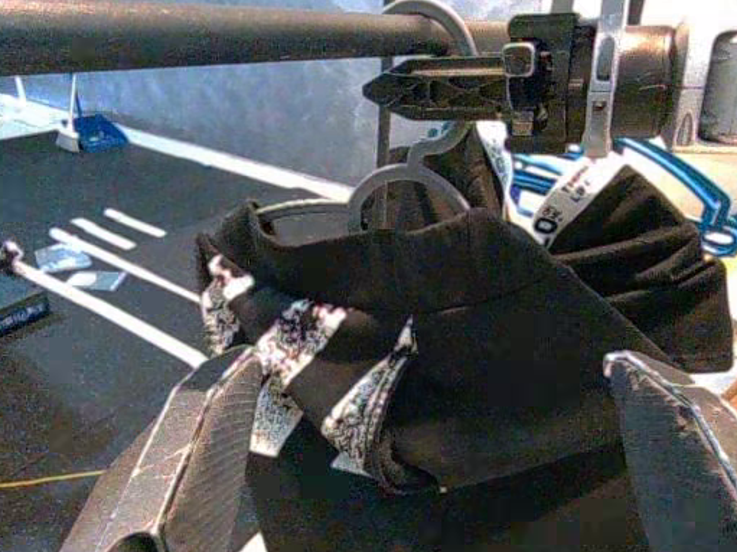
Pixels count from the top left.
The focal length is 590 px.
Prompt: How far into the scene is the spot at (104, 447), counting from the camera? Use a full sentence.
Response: Looking through the camera, the spot at (104, 447) is about 1119 millimeters away.

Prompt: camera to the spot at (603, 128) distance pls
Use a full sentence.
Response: The spot at (603, 128) has a depth from the camera of 256 millimeters.

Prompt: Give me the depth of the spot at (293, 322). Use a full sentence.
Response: In camera coordinates, the spot at (293, 322) has a depth of 335 millimeters.

